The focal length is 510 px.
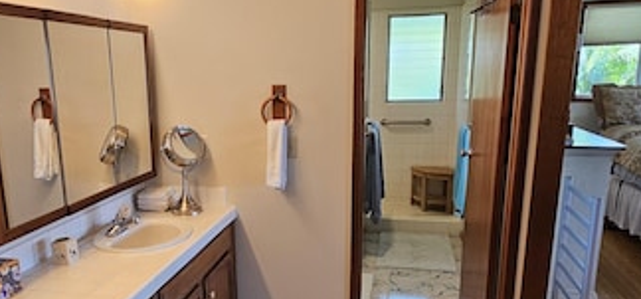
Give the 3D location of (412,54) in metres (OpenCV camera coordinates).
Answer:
(0.91, -0.96, 5.57)

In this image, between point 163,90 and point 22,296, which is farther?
point 163,90

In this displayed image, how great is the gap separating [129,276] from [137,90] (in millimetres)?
1040

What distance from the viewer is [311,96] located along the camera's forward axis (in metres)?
2.44

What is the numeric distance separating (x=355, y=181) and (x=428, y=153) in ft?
10.9

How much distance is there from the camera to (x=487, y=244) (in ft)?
8.65

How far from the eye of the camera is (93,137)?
2.08m

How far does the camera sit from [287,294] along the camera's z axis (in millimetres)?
2665

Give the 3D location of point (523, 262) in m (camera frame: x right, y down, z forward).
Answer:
(0.91, 0.52, 2.45)

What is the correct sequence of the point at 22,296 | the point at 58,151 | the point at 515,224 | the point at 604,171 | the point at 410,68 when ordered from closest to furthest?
the point at 22,296, the point at 58,151, the point at 515,224, the point at 604,171, the point at 410,68

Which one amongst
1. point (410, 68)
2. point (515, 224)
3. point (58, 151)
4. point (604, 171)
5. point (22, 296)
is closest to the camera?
point (22, 296)

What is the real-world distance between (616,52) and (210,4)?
4719mm

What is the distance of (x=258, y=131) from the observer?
2.50 meters

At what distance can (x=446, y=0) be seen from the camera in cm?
541

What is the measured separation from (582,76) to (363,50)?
13.6 feet

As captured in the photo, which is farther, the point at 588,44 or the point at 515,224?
the point at 588,44

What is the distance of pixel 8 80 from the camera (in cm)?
161

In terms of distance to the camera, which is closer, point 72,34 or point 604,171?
point 72,34

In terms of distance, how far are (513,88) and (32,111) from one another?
1.98 m

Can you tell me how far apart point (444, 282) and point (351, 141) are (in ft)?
5.51

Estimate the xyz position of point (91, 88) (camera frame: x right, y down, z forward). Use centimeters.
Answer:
(-96, -25, 205)

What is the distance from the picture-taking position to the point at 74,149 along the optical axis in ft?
6.35

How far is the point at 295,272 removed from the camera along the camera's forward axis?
104 inches
